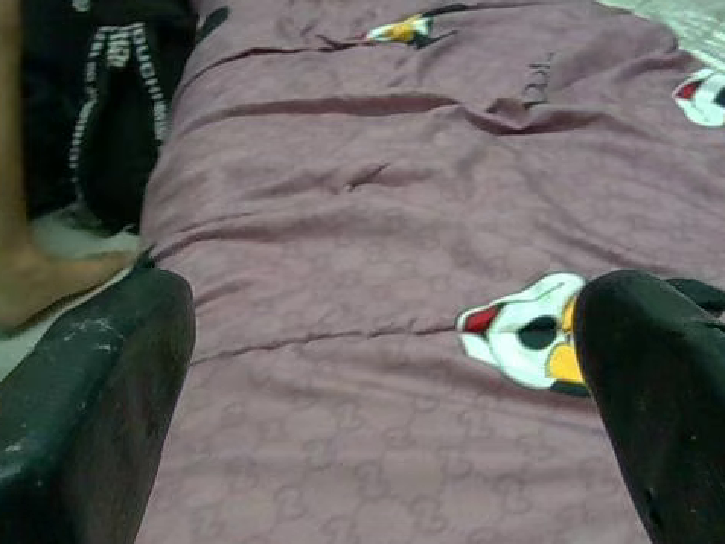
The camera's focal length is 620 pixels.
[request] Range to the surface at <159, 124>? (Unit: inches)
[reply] 38.3
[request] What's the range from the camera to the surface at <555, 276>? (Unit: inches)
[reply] 12.7
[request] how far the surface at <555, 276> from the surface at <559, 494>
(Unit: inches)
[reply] 4.9
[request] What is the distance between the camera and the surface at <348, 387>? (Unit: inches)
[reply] 10.6
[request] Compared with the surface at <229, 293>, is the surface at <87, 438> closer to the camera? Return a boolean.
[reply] true
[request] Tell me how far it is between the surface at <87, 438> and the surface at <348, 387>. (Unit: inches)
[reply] 8.4
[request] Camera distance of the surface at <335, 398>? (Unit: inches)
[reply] 10.5
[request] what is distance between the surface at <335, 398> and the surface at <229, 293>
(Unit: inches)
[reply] 4.1
